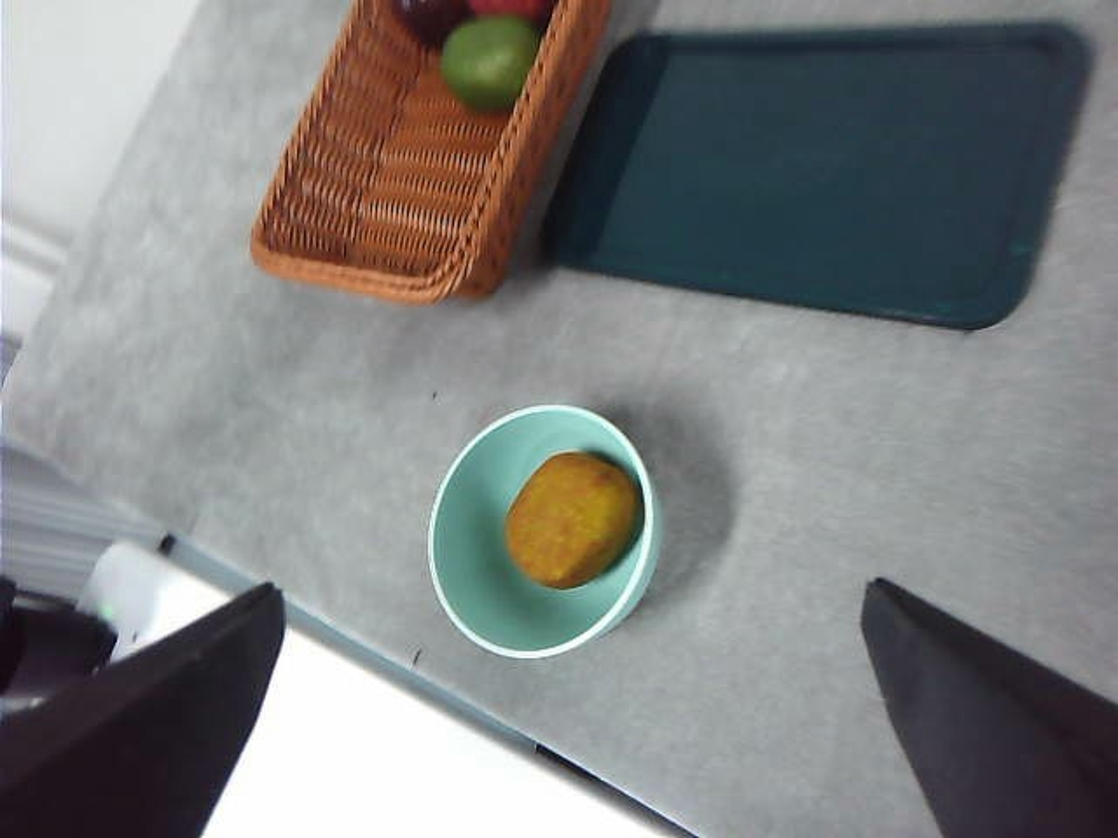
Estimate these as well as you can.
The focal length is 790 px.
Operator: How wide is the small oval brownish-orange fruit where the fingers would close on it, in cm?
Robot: 5.8 cm
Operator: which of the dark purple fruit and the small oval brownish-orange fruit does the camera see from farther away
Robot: the dark purple fruit
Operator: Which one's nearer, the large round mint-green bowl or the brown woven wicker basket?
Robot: the large round mint-green bowl
